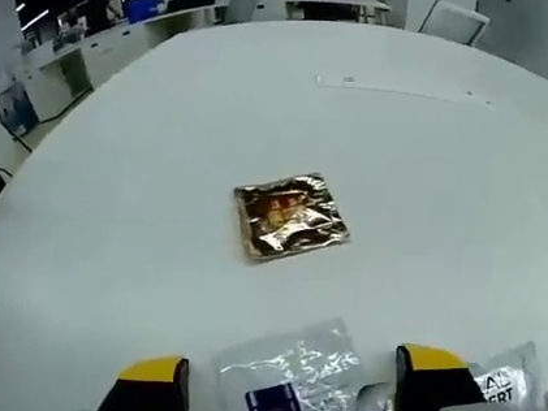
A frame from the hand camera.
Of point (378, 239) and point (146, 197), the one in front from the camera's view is point (378, 239).
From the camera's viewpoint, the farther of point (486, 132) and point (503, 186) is point (486, 132).
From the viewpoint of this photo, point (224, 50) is 50 centimetres away.
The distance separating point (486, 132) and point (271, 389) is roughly 34 centimetres.
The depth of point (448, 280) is 13 centimetres.
